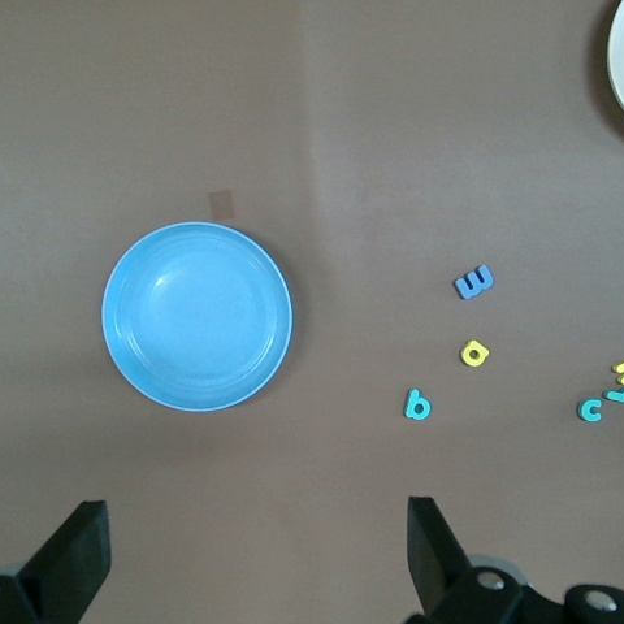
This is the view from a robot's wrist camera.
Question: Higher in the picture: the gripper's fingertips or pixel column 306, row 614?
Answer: the gripper's fingertips

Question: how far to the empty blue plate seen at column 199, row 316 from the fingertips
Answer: 15.5 in

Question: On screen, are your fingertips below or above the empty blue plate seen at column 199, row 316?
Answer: below

